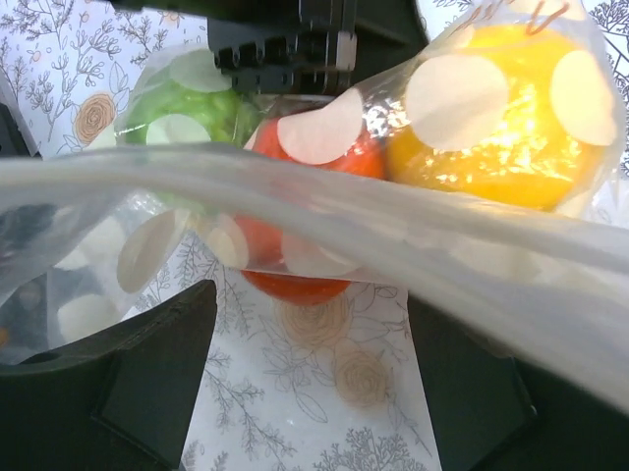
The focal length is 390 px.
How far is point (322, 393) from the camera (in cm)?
19.4
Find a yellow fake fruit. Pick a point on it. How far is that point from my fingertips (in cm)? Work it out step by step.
Where the fingertips would meet: pixel (311, 289), depth ~ 14.9 cm
Yellow fake fruit: pixel (492, 139), depth ~ 11.1 cm
Ahead = object depth - fingertip depth = 11.1 - 14.9 = -3.8 cm
Right of the fingertips ~ 5.3 cm
Down from the fingertips ~ -4.8 cm
Straight-line distance = sqrt(ahead**2 + right**2 + down**2) = sqrt((-3.8)**2 + 5.3**2 + (-4.8)**2) = 8.1 cm
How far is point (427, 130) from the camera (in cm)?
11.4
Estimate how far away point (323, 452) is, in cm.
19.0
